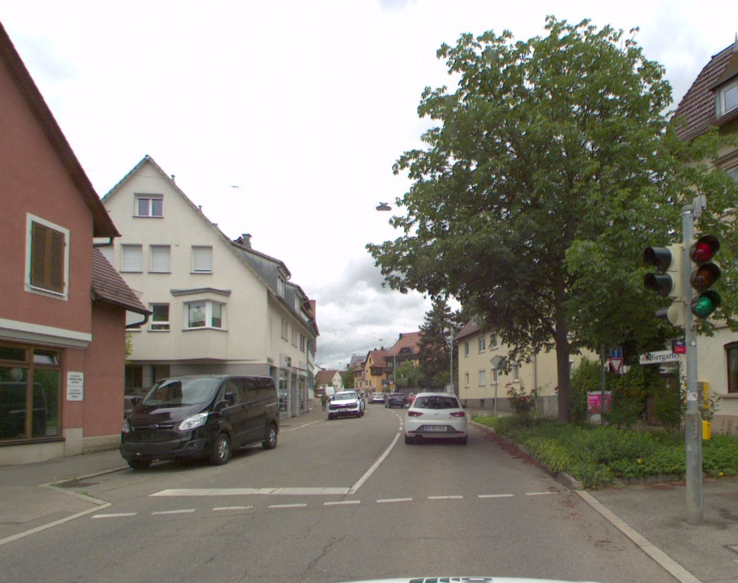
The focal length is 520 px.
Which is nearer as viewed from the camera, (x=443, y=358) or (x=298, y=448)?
(x=298, y=448)

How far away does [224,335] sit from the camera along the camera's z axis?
2586 centimetres

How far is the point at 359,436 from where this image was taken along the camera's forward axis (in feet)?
53.8

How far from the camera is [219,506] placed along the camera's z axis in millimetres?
6650

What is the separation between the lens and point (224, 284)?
26630mm

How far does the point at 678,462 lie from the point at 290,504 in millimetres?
5646

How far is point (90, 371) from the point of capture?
1439cm

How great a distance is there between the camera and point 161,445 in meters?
10.4

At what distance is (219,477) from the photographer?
29.6ft

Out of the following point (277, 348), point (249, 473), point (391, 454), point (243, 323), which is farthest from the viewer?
point (277, 348)

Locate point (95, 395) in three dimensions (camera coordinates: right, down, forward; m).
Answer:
(-7.04, 2.77, 14.48)

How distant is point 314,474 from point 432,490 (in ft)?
8.51

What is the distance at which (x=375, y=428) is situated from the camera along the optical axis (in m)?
19.8

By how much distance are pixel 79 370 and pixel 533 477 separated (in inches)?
457

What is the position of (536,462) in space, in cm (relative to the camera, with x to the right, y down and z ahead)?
(337, 333, 962)

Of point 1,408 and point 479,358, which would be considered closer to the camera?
point 1,408

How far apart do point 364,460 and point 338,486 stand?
3.07 metres

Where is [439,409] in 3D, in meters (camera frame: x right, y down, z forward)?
(1.85, 3.01, 13.01)

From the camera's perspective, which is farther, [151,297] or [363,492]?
[151,297]

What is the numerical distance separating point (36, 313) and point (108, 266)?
4085 mm

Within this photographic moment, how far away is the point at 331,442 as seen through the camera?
14.9 meters

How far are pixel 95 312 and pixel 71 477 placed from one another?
5.82m

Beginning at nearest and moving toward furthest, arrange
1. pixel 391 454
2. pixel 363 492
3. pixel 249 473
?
pixel 363 492, pixel 249 473, pixel 391 454
